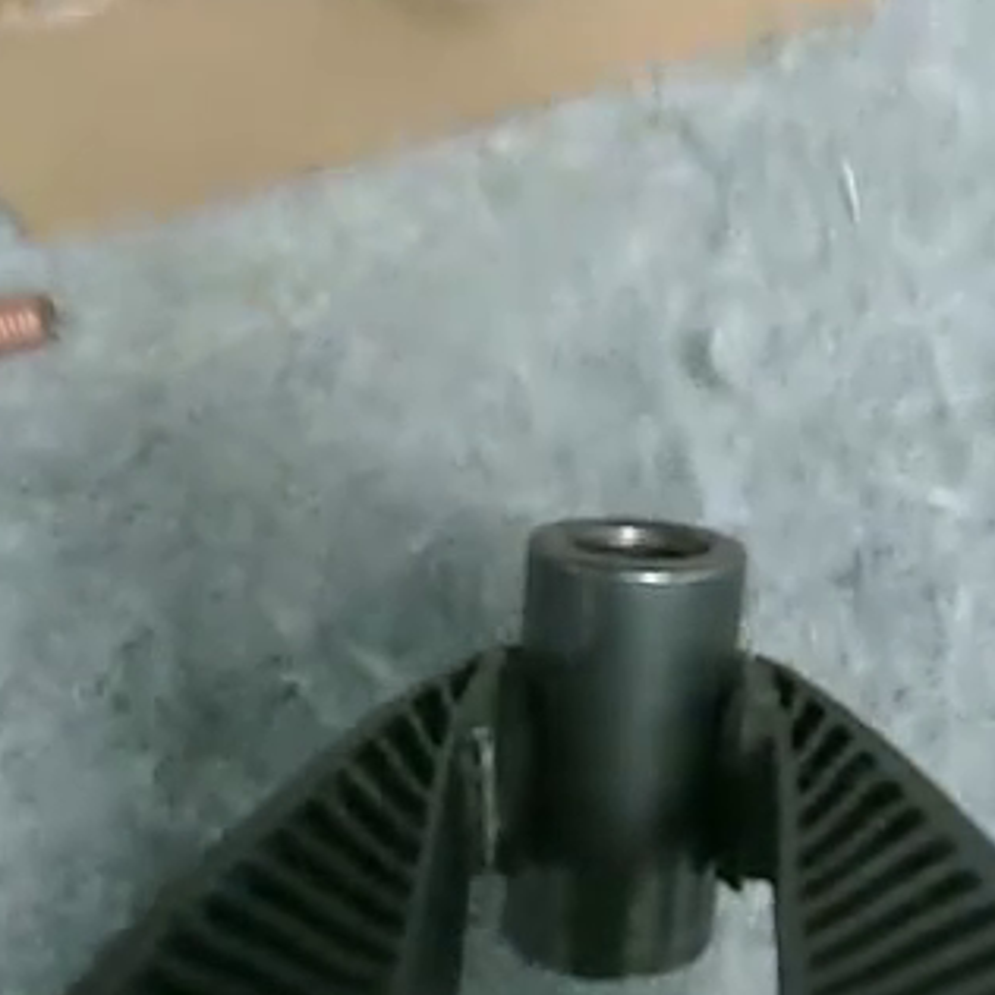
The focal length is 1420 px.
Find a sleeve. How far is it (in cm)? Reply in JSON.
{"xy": [634, 618], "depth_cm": 11.7}
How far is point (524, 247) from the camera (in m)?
0.226
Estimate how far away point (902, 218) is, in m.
0.219
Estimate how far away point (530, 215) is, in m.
0.229
